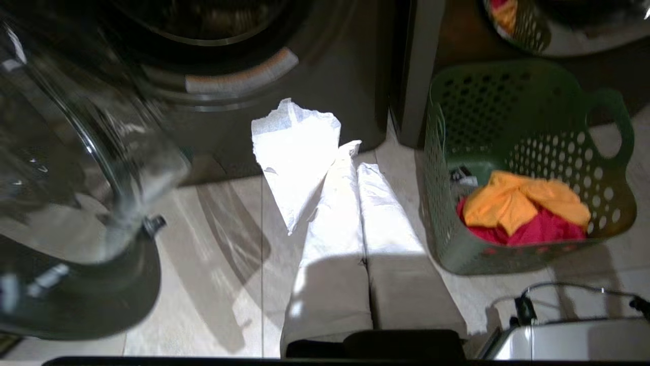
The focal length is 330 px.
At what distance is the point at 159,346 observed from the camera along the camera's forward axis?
71.0 centimetres

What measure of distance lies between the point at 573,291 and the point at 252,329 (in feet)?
2.26

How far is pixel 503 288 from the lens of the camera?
69.9 cm

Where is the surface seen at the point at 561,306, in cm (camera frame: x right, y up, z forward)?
(49.2, -25.1, 67.3)

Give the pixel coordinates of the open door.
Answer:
(75, 152)

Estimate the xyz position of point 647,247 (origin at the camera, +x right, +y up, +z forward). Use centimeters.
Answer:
(70.7, -13.6, 71.1)

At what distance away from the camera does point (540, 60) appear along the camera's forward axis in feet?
2.08

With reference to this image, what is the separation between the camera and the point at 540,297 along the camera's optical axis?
2.244 ft

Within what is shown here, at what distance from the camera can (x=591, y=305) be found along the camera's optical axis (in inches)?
26.27

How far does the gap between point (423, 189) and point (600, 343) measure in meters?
0.46

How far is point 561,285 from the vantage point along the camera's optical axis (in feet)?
2.27

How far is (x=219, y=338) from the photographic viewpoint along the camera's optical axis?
70.8 centimetres

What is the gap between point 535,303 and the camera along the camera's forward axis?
2.229 feet

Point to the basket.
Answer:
[508,254]

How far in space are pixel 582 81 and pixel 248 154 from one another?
2.547 feet

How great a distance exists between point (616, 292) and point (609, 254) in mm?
80
